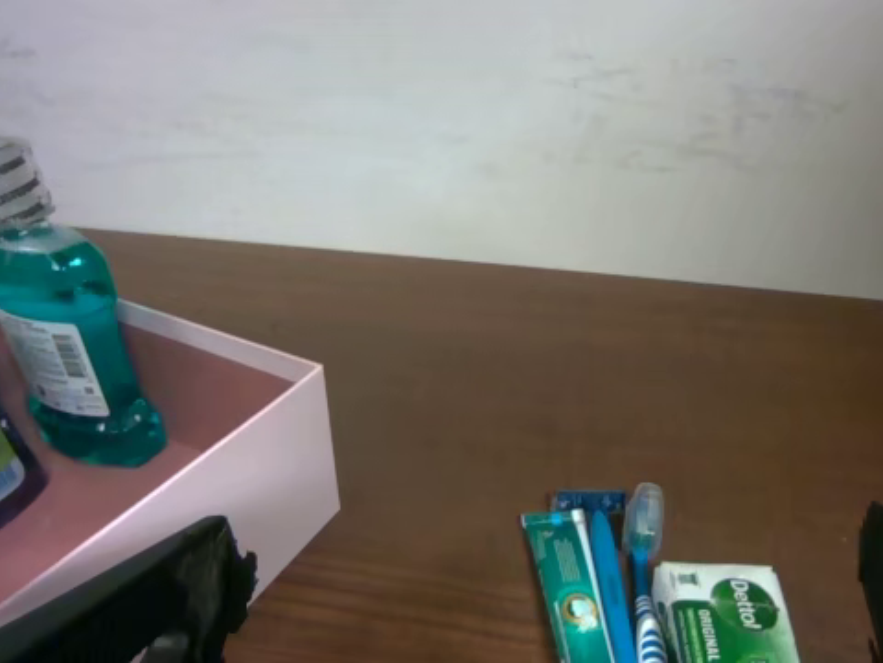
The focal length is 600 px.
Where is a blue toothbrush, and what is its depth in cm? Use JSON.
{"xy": [646, 507], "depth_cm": 30.6}
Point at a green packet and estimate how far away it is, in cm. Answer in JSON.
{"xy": [556, 531], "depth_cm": 30.6}
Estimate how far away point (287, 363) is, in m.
0.29
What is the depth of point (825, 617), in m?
0.28
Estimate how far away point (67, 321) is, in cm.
28.5
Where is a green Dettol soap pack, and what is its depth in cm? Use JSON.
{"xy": [720, 599], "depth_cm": 25.1}
